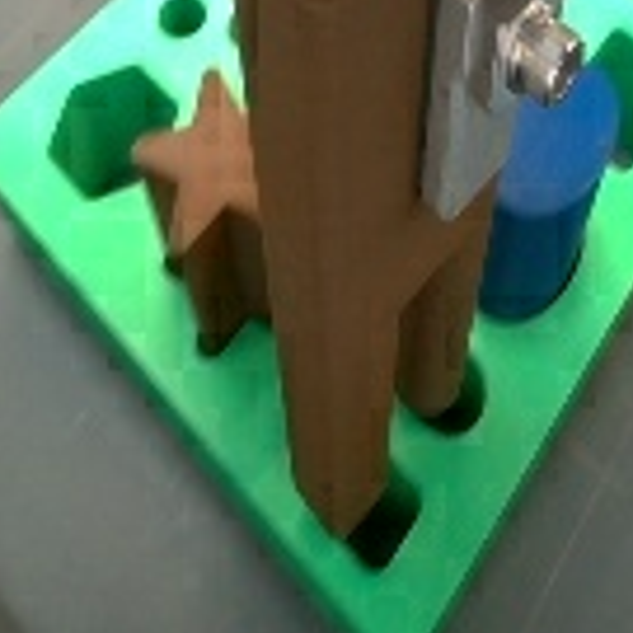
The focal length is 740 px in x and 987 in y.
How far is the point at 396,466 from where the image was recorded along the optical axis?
24.1cm

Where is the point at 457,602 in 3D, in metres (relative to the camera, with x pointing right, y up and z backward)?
(0.047, -0.071, -0.244)

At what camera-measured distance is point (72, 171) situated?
317mm

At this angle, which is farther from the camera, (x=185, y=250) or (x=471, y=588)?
(x=471, y=588)

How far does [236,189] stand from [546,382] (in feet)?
0.374

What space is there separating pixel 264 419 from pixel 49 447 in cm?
10.7

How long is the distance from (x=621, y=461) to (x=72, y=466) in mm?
217

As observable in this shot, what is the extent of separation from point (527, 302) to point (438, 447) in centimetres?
4.8

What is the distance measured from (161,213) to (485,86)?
139 mm

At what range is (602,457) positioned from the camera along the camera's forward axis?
28.5 cm

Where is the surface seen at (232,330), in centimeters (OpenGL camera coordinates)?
(-2.9, -0.3, -25.6)

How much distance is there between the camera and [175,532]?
11.33 inches

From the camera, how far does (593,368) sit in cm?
27.7

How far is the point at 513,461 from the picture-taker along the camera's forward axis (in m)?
0.237

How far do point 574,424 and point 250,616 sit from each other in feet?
0.451

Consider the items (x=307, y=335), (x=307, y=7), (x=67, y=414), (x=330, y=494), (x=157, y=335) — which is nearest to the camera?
(x=307, y=7)

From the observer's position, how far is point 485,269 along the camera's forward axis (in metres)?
0.240

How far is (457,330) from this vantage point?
0.696ft

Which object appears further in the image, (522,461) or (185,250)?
(522,461)

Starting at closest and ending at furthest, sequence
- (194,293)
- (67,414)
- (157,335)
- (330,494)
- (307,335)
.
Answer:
1. (307,335)
2. (330,494)
3. (194,293)
4. (157,335)
5. (67,414)

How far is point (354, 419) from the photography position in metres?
0.193

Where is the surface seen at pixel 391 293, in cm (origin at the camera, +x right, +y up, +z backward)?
(1.8, 0.4, -17.8)

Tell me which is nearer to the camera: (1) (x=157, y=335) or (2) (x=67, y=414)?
(1) (x=157, y=335)
